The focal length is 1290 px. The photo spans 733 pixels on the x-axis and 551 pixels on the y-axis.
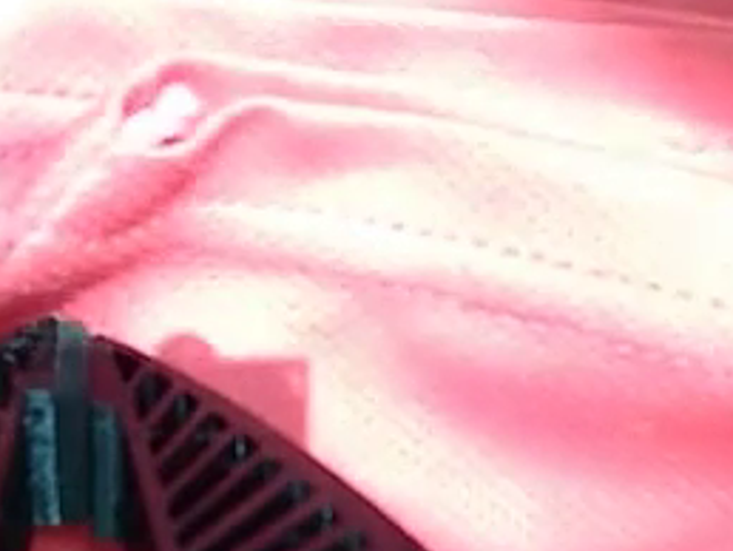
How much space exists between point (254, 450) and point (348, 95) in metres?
0.04

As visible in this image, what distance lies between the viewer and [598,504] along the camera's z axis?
0.14 metres

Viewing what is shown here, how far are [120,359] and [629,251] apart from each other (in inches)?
2.00

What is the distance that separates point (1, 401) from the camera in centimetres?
11.8

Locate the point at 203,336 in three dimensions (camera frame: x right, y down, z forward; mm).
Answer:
(-16, 6, 132)

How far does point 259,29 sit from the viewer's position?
0.427 feet

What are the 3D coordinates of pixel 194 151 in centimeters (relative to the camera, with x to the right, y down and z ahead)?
(-1.7, -1.2, 12.9)

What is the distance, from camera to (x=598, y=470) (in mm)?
136

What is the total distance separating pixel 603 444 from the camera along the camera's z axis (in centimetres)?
13.5

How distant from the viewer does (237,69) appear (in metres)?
0.13

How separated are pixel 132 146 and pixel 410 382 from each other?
36mm

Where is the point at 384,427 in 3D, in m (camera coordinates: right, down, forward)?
(0.002, 0.015, 0.134)

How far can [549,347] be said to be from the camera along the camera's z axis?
132mm

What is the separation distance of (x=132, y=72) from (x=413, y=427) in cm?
4.5

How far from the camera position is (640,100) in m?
0.14

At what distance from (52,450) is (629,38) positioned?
71mm

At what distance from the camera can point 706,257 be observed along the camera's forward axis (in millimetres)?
134

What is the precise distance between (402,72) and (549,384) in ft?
0.11
